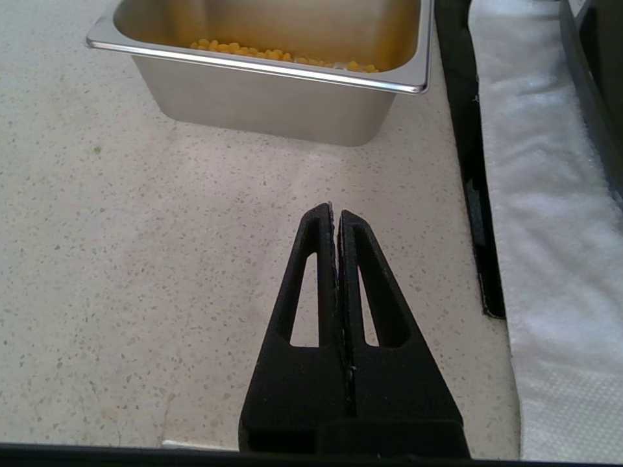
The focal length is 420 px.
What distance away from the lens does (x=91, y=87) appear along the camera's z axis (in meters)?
0.41

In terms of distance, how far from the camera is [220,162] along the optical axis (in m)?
0.37

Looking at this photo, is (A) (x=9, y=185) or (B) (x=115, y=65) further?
(B) (x=115, y=65)

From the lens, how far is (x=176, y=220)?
0.33m

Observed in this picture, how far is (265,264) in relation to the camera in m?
0.32

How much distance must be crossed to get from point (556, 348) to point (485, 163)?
0.17 m

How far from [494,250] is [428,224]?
0.177ft

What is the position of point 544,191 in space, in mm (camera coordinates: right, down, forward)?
(195, -35, 365)

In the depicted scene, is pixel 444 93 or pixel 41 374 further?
pixel 444 93

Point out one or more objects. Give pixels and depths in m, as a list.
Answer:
- white towel (554, 227): 0.346 m

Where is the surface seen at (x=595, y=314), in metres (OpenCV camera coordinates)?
(0.200, 0.057, 0.307)

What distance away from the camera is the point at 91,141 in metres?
0.37

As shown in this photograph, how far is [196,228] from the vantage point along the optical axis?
0.33 meters

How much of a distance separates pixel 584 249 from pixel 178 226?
0.32 m

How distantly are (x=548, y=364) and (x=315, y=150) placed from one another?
0.25 m

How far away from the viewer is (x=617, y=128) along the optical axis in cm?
31.8

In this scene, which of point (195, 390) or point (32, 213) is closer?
point (195, 390)

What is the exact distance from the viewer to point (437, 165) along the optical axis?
39.0 centimetres
